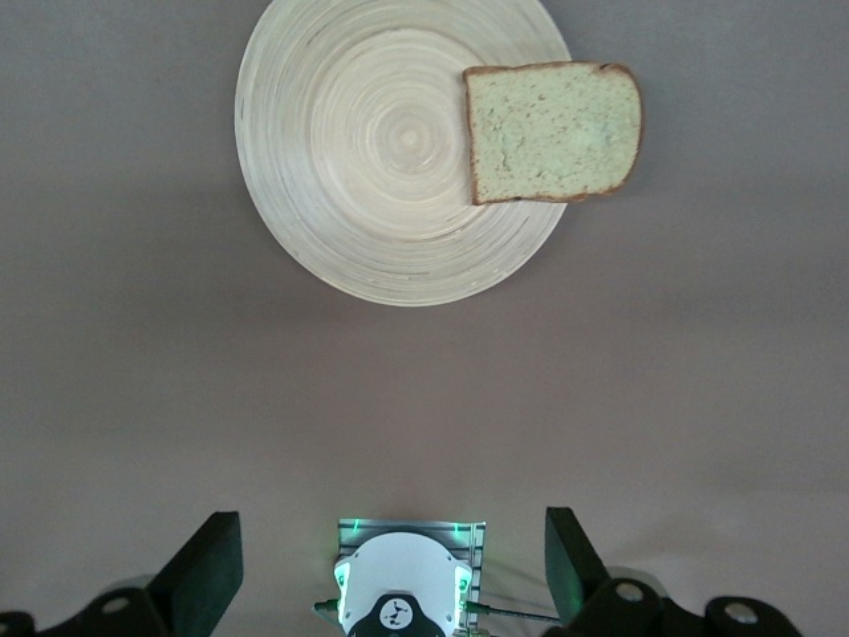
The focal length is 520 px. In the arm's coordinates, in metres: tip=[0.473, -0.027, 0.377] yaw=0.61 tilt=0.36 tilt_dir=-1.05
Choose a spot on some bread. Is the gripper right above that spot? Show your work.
Bread: at (555, 126)
Spot straight below the gripper: (429, 224)
Gap right in the image ~ 0.107 m
Gap up in the image ~ 0.091 m
Image right, in the arm's axes = (cos(yaw), sin(yaw)) = (cos(0.61), sin(0.61)) = (0.820, 0.573)
Image up, in the arm's axes = (-sin(yaw), cos(yaw)) = (-0.573, 0.820)
Move = gap right * image right + gap up * image up = 0.107 * (0.820, 0.573) + 0.091 * (-0.573, 0.820) = (0.036, 0.136) m
Goal = tip + move = (0.473, -0.027) + (0.036, 0.136) = (0.509, 0.109) m
Distance to move = sqrt(0.036**2 + 0.136**2) = 0.141 m
Lined up (within 0.02 m)? 0.141 >= 0.02, so no
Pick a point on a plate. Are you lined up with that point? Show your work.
Plate: at (352, 133)
Spot straight below the gripper: (429, 224)
Gap right in the image ~ -0.069 m
Gap up in the image ~ 0.085 m
Image right, in the arm's axes = (cos(yaw), sin(yaw)) = (cos(0.61), sin(0.61)) = (0.820, 0.573)
Image up, in the arm's axes = (-sin(yaw), cos(yaw)) = (-0.573, 0.820)
Move = gap right * image right + gap up * image up = -0.069 * (0.820, 0.573) + 0.085 * (-0.573, 0.820) = (-0.105, 0.030) m
Goal = tip + move = (0.473, -0.027) + (-0.105, 0.030) = (0.368, 0.003) m
Distance to move = sqrt((-0.105)**2 + 0.030**2) = 0.109 m
Lined up (within 0.02 m)? 0.109 >= 0.02, so no
